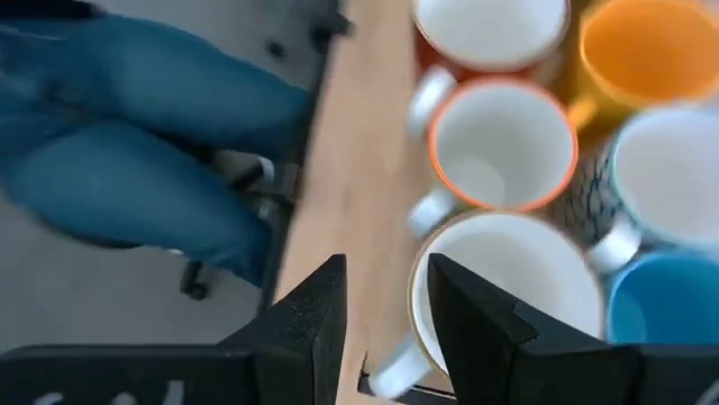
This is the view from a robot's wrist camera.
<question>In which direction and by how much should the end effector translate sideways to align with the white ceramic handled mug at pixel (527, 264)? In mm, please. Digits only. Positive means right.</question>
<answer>+79</answer>
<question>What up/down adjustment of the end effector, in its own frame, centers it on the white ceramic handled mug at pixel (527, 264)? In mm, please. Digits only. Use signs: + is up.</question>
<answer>-41</answer>
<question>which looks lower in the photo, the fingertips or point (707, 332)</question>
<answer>Point (707, 332).</answer>
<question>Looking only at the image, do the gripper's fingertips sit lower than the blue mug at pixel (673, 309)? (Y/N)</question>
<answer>N.</answer>
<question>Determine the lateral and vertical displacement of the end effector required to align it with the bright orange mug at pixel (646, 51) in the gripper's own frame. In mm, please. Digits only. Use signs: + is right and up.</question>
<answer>+194, +67</answer>
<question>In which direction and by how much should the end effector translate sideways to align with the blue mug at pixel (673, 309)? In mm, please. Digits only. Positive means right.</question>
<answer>+186</answer>
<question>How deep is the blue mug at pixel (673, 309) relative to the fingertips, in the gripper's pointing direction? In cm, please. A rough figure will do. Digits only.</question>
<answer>9</answer>
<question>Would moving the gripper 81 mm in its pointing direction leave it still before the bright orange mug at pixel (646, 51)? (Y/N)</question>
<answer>Y.</answer>
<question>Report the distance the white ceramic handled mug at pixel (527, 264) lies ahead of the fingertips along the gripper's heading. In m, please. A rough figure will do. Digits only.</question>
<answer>0.07</answer>
